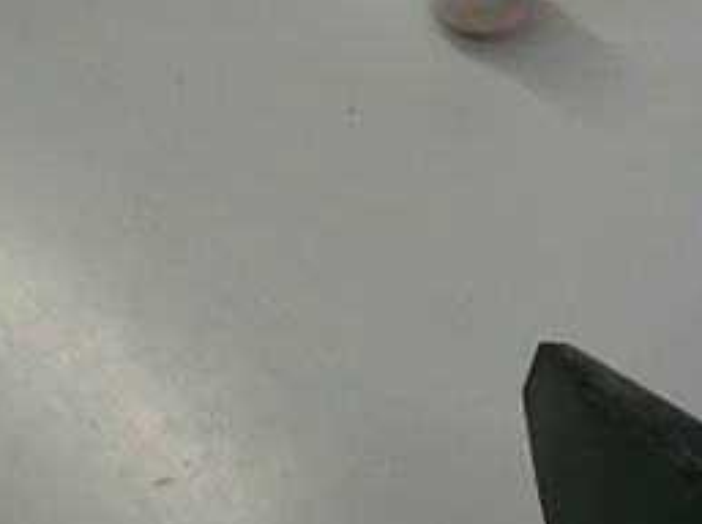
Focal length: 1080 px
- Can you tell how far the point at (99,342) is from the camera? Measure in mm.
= 426
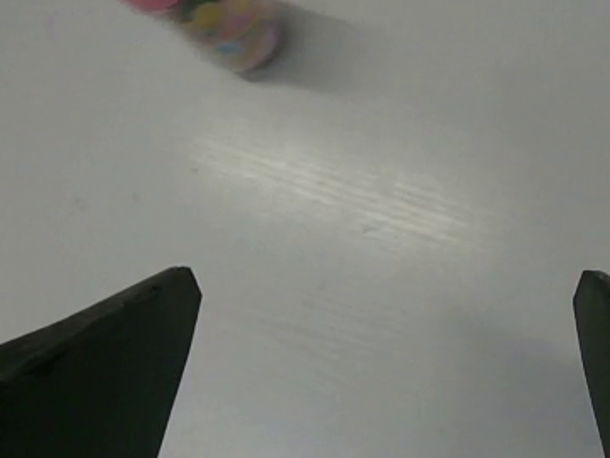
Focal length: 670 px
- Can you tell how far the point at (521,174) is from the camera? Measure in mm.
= 324
